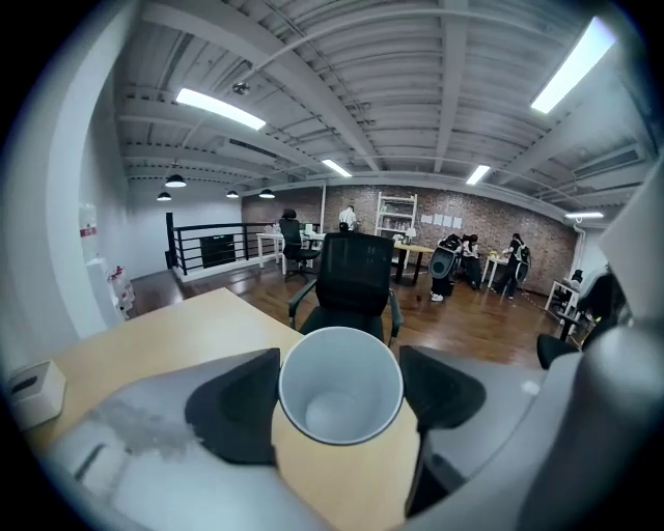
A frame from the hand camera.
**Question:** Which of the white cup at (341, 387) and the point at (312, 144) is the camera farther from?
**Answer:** the point at (312, 144)

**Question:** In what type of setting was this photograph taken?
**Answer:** An open-plan office

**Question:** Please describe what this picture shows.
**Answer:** A gripper holds a light-coloured cup above a wooden desk, with a black office chair, several people and a brick wall in the background.

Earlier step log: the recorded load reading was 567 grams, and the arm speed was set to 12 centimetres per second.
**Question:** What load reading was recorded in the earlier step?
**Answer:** The recorded load reading was 567 grams.

